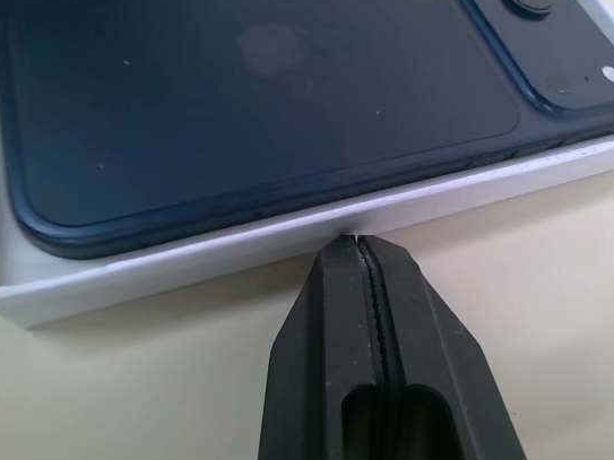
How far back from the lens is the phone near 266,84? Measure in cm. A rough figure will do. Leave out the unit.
10
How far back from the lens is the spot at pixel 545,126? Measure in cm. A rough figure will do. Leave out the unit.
11
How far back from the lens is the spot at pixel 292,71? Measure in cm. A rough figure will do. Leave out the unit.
10
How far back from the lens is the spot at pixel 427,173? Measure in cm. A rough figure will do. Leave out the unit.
10
